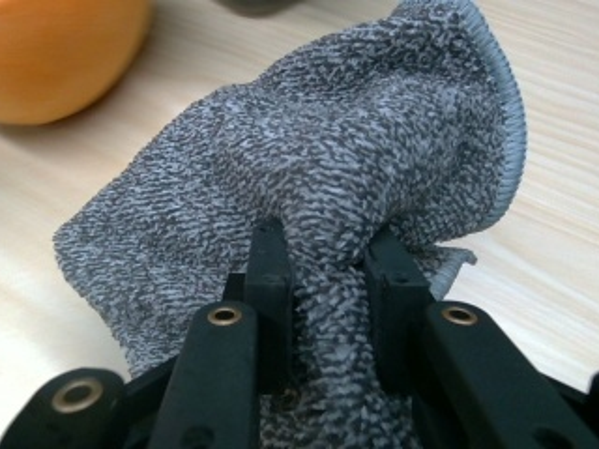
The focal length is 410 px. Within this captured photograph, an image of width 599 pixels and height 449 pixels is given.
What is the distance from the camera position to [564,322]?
0.181 metres

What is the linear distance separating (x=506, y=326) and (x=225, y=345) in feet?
0.511

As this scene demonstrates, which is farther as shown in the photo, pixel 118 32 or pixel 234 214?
pixel 118 32

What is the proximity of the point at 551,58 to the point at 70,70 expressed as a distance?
0.293 meters

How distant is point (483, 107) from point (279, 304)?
0.072 meters

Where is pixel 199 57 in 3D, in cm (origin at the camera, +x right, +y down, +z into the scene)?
(-6.4, -10.7, 25.6)

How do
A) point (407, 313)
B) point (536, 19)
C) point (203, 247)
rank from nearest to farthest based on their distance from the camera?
point (407, 313)
point (203, 247)
point (536, 19)

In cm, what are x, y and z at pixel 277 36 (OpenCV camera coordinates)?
(-1.5, -12.6, 27.1)

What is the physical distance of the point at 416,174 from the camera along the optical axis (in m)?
0.096

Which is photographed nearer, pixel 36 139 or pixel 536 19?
pixel 36 139

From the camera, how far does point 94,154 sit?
0.698 ft

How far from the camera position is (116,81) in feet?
0.791

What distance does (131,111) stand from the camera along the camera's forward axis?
0.753 ft

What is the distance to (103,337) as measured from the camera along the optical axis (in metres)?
0.165

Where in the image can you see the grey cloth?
(328, 159)

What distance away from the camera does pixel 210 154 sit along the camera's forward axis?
123mm

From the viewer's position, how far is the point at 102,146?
0.215m

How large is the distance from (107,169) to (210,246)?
0.440 feet
